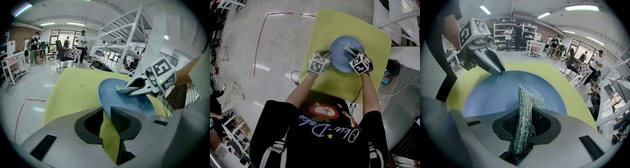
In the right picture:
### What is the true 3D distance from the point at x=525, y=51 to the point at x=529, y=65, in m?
3.626 metres

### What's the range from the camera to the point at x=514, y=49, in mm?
3253 millimetres

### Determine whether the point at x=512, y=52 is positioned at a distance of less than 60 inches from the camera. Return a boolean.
false

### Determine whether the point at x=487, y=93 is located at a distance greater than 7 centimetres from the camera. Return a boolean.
true

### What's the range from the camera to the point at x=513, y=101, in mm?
133 millimetres

